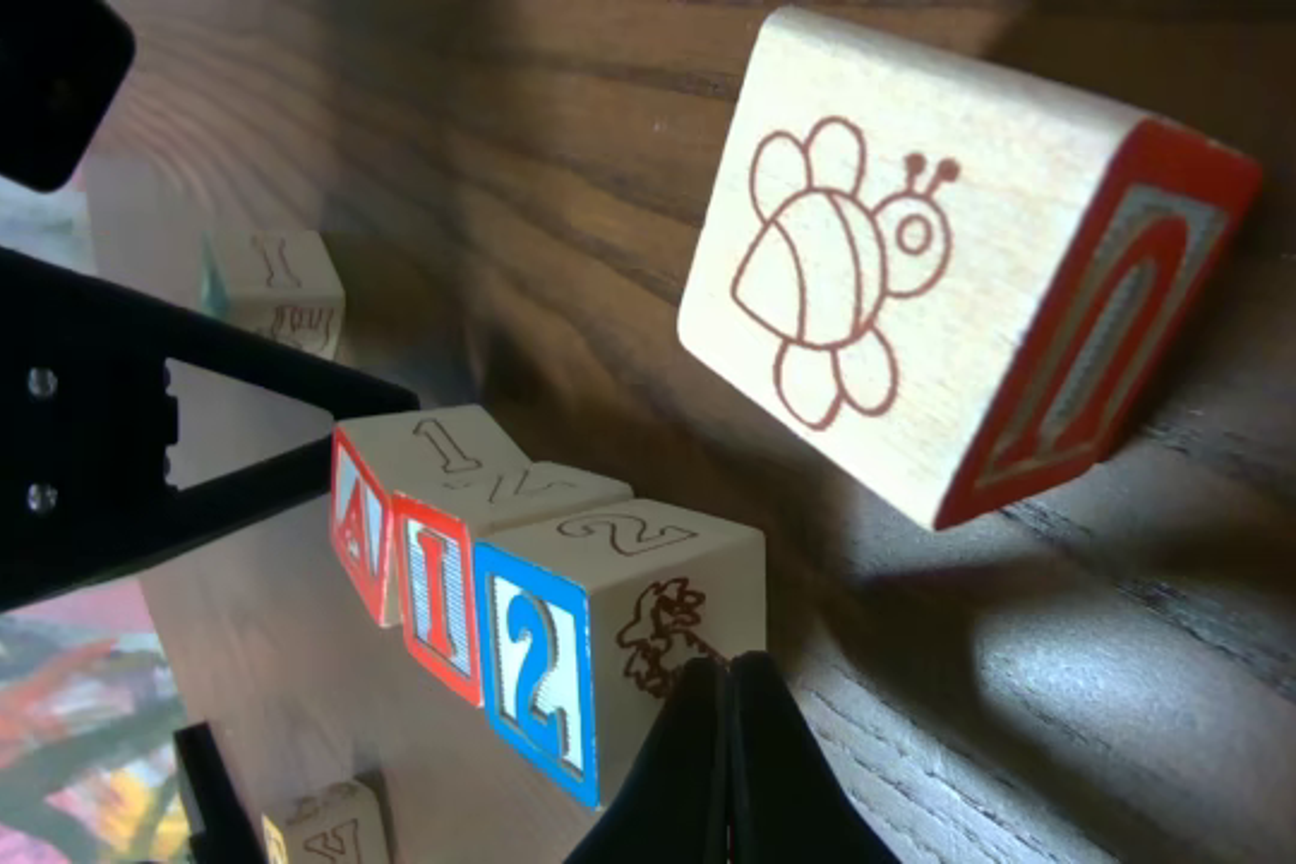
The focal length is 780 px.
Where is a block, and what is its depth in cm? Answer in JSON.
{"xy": [973, 224], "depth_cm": 4.7}
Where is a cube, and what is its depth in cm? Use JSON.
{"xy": [440, 447], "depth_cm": 14.5}
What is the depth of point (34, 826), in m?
1.108
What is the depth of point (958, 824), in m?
0.089
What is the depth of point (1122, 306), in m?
0.054
